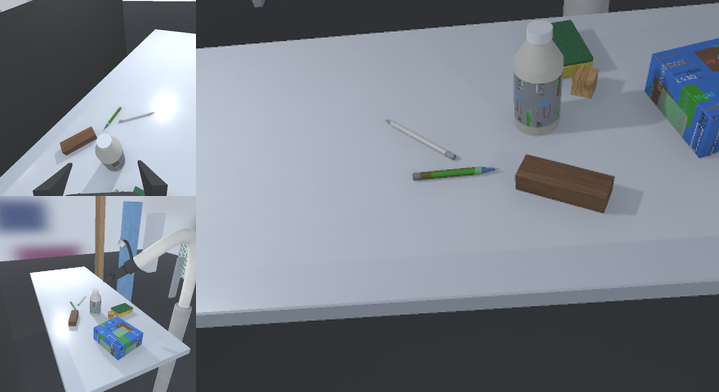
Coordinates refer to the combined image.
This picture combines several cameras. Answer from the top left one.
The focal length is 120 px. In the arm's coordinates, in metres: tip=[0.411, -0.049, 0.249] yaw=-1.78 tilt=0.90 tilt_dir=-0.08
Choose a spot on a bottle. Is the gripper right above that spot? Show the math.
Bottle: at (110, 152)
Where the gripper would land, going straight down: (121, 182)
Error right in the picture ≈ -0.008 m
Error up in the picture ≈ 0.038 m
Picture right, in the arm's axes = (cos(yaw), sin(yaw)) = (cos(-1.78), sin(-1.78)) = (-0.208, -0.978)
Picture up, in the arm's axes = (-sin(yaw), cos(yaw)) = (0.978, -0.208)
Move = error right × picture right + error up × picture up = -0.008 × (-0.208, -0.978) + 0.038 × (0.978, -0.208) = (0.039, 0.000) m
Target = tip + move = (0.411, -0.049) + (0.039, 0.000) = (0.450, -0.049) m
Distance to move = √(0.039² + 0.000²) = 0.039 m
Lined up (within 0.02 m)? 0.039 ≥ 0.02, so no
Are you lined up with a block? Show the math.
Block: at (78, 141)
Where the gripper would land, going straight down: (121, 182)
Error right in the picture ≈ -0.123 m
Error up in the picture ≈ 0.112 m
Picture right, in the arm's axes = (cos(yaw), sin(yaw)) = (cos(-1.78), sin(-1.78)) = (-0.208, -0.978)
Picture up, in the arm's axes = (-sin(yaw), cos(yaw)) = (0.978, -0.208)
Move = error right × picture right + error up × picture up = -0.123 × (-0.208, -0.978) + 0.112 × (0.978, -0.208) = (0.135, 0.097) m
Target = tip + move = (0.411, -0.049) + (0.135, 0.097) = (0.546, 0.048) m
Distance to move = √(0.135² + 0.097²) = 0.166 m
Lined up (within 0.02 m)? 0.166 ≥ 0.02, so no
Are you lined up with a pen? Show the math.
Pen: at (112, 117)
Where the gripper would land, going straight down: (121, 182)
Error right in the picture ≈ -0.017 m
Error up in the picture ≈ 0.196 m
Picture right, in the arm's axes = (cos(yaw), sin(yaw)) = (cos(-1.78), sin(-1.78)) = (-0.208, -0.978)
Picture up, in the arm's axes = (-sin(yaw), cos(yaw)) = (0.978, -0.208)
Move = error right × picture right + error up × picture up = -0.017 × (-0.208, -0.978) + 0.196 × (0.978, -0.208) = (0.195, -0.024) m
Target = tip + move = (0.411, -0.049) + (0.195, -0.024) = (0.606, -0.073) m
Distance to move = √(0.195² + (-0.024)²) = 0.196 m
Lined up (within 0.02 m)? 0.196 ≥ 0.02, so no
